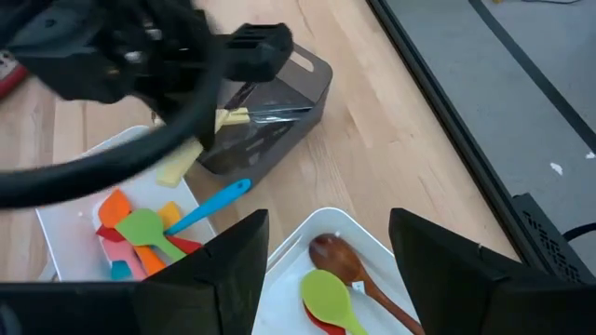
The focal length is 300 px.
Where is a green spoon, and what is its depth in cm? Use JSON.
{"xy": [331, 293], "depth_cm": 30.2}
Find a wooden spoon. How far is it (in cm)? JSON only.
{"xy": [349, 265], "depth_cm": 31.7}
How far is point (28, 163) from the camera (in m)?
0.423
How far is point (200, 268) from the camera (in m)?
0.063
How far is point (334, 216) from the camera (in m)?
0.296
